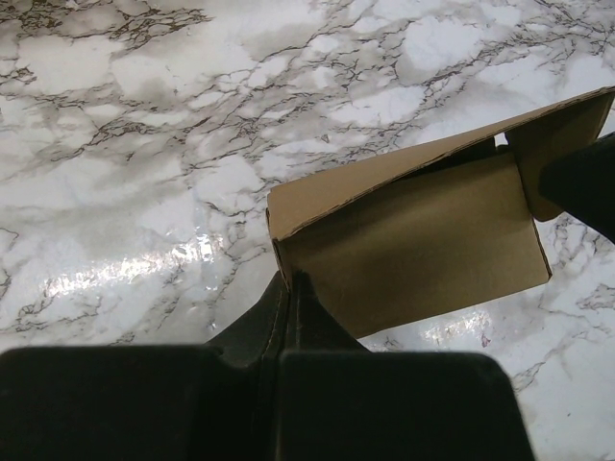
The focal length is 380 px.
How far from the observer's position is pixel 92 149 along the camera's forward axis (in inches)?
9.64

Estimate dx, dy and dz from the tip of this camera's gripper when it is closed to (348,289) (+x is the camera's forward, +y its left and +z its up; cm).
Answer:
(0.4, -2.2, -0.3)

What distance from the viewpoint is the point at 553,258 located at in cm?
28.1

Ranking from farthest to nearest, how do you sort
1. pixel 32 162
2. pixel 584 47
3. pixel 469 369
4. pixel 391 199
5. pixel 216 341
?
pixel 584 47 > pixel 32 162 > pixel 391 199 > pixel 216 341 > pixel 469 369

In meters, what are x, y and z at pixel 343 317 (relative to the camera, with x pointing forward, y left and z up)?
(0.153, -0.014, -0.033)

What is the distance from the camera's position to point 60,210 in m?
0.238

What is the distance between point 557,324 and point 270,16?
309mm

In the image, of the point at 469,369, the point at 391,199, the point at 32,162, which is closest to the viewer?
the point at 469,369

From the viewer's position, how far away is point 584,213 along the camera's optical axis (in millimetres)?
118

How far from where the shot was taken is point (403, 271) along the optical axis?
0.505 feet

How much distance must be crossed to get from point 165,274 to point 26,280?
3.30 inches

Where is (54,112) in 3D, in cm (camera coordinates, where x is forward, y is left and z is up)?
(24.4, 16.8, 8.0)

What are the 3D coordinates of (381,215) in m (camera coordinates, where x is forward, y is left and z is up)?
(0.151, -0.029, 0.008)

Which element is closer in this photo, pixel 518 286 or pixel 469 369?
pixel 469 369

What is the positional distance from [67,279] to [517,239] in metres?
0.252

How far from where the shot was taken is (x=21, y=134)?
0.240 meters

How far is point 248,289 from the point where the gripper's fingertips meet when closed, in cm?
10.6

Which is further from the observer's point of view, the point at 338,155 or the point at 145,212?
the point at 338,155

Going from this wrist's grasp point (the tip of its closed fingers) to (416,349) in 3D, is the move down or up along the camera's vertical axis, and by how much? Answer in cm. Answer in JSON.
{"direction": "down", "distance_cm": 6.0}

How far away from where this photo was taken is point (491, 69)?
11.46 inches

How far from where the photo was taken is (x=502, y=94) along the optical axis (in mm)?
290

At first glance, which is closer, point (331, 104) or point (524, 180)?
point (524, 180)

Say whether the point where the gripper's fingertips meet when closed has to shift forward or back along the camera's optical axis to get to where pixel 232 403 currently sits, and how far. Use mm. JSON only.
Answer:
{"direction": "back", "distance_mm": 101}

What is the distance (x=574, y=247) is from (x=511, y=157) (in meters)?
0.183

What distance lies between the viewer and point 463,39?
0.291 m

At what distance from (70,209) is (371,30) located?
24.6 cm

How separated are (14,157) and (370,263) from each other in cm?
23.7
